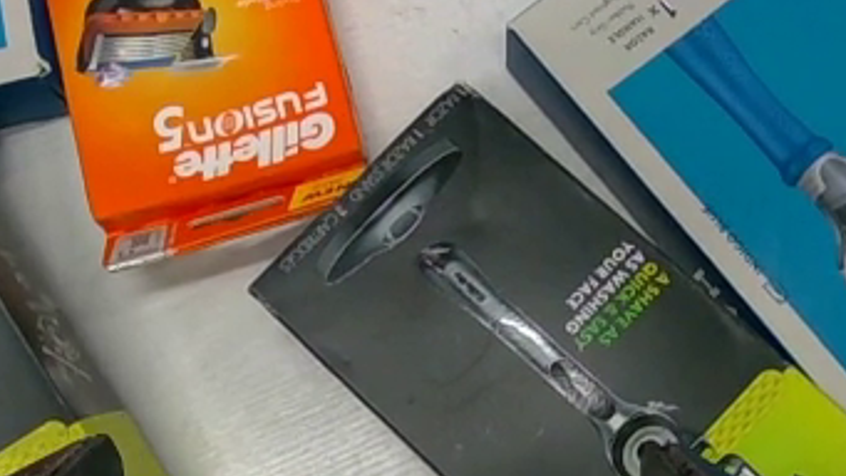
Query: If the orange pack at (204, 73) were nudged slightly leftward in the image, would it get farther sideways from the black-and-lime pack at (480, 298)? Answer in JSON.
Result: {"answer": "yes"}
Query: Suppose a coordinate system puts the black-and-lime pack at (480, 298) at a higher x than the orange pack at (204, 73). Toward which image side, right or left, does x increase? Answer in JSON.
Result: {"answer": "right"}
